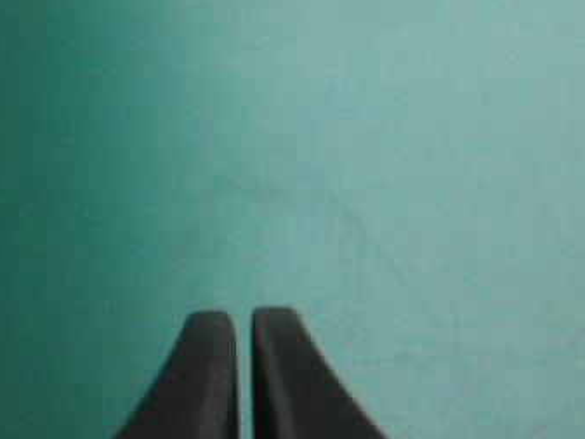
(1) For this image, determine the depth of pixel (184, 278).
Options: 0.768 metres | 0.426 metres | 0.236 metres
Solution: 0.426 metres
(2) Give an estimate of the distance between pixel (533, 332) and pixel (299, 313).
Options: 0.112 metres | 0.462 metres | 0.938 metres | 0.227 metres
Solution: 0.112 metres
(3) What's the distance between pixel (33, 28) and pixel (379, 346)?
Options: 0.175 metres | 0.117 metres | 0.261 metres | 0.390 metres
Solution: 0.261 metres
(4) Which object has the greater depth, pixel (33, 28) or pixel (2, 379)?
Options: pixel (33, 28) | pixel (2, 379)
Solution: pixel (33, 28)
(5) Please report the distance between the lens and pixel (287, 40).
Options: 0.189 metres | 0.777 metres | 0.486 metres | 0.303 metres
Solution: 0.486 metres
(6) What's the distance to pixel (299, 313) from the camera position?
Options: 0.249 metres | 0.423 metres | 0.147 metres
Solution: 0.423 metres
